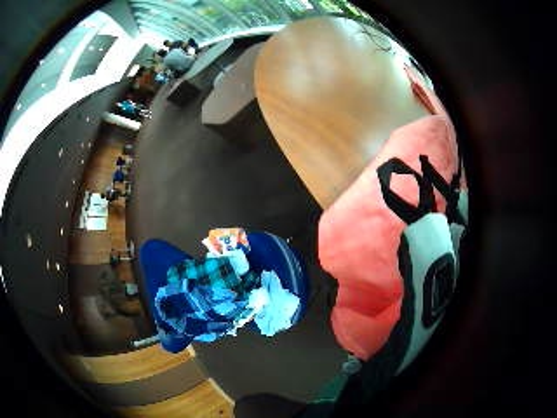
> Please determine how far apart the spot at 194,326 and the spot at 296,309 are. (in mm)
360 mm
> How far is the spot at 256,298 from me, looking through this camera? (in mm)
401 mm
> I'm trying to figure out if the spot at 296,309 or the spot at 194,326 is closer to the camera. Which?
The spot at 194,326
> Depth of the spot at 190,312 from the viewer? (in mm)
356 mm
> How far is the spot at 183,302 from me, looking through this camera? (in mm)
362 mm
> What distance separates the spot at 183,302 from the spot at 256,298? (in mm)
238 mm
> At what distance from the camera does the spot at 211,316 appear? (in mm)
355 mm
